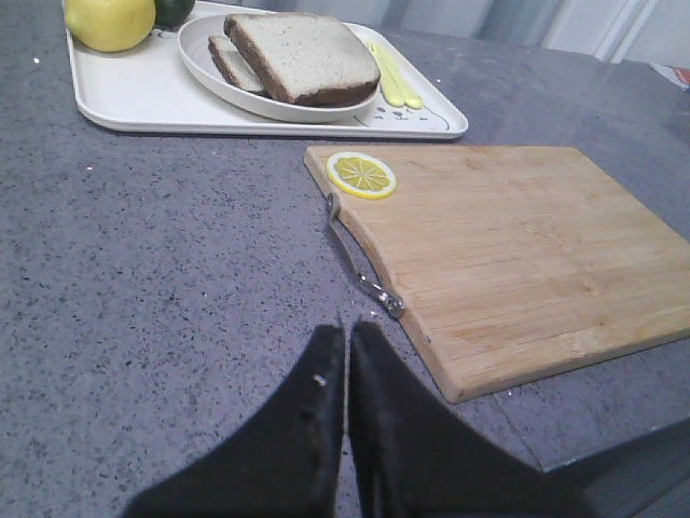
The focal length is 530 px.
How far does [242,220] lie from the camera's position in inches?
14.48

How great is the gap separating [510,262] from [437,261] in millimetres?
62

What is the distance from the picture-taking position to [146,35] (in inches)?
19.63

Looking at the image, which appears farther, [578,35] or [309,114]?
[578,35]

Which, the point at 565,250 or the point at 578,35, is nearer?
the point at 565,250

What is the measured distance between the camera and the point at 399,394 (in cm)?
8.6

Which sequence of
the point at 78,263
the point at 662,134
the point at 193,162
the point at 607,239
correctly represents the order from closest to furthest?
the point at 78,263 < the point at 193,162 < the point at 607,239 < the point at 662,134

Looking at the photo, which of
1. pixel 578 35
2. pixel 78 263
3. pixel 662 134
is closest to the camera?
pixel 78 263

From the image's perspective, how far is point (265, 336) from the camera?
29.9cm

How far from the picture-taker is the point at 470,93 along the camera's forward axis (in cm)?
68.5

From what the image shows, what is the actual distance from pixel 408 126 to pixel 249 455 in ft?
1.65

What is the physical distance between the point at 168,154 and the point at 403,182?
0.18m

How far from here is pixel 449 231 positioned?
395 millimetres

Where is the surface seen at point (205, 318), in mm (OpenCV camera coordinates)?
(-79, 47, 296)

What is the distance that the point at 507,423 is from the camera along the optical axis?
0.976ft

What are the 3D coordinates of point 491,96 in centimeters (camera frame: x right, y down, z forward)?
(19.0, -18.1, 69.6)

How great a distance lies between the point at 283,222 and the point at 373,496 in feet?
1.00

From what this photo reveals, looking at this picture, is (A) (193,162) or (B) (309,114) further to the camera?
(B) (309,114)

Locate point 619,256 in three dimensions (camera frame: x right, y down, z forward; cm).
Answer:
(22.3, 1.7, 43.5)

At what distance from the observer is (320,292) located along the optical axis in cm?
33.5

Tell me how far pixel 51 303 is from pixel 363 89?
33.5 centimetres

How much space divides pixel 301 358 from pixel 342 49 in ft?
1.55

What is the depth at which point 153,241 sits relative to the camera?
0.33 m
